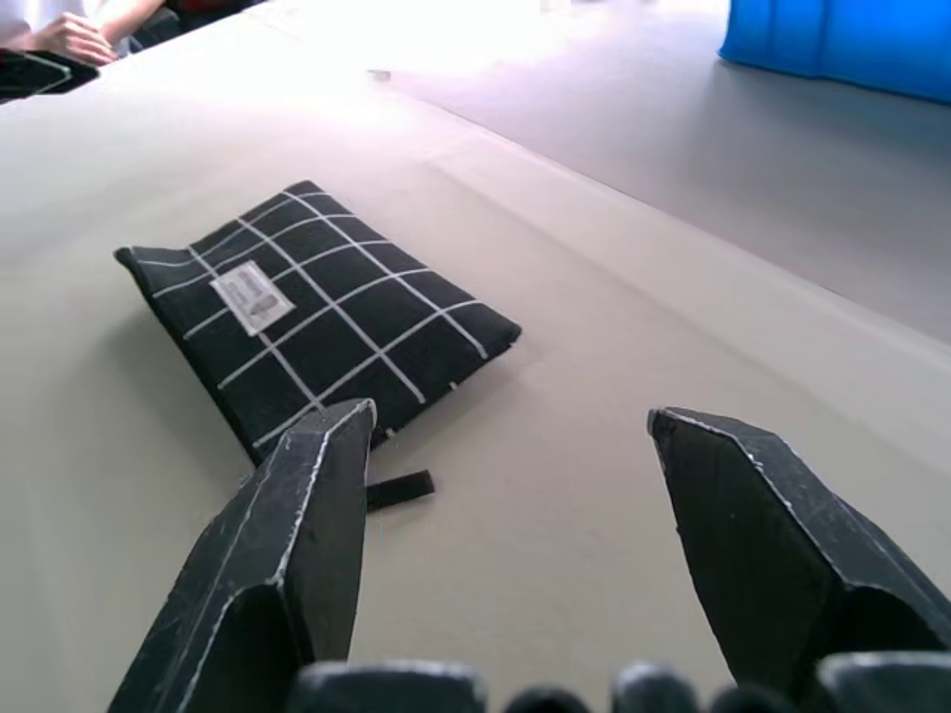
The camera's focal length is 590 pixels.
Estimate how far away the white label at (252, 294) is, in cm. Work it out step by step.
True span ≈ 2.4 cm
Endpoints: (231, 311), (271, 281)
Apparent span = √((271 − 231)² + (311 − 281)²) = 50 px
Depth = focal length × true span / apparent span = 590 × 2.4 / 50 = 28.3 cm
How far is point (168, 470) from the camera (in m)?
0.249
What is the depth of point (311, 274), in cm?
28.9
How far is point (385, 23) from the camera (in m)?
0.595
